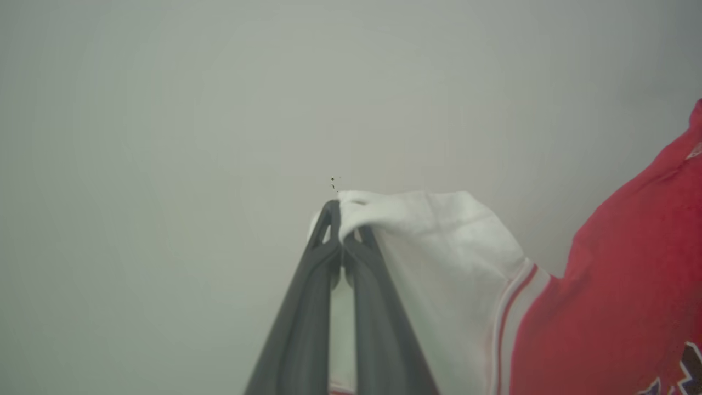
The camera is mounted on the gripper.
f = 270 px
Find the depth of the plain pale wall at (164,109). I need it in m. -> 0.338 meters.
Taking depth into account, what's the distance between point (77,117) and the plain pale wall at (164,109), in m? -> 0.108 meters.
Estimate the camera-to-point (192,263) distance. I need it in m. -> 0.355 meters.
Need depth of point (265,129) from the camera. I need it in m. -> 0.359 meters.
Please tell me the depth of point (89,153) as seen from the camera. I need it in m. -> 0.325 meters.
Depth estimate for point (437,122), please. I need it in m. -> 0.408 meters.
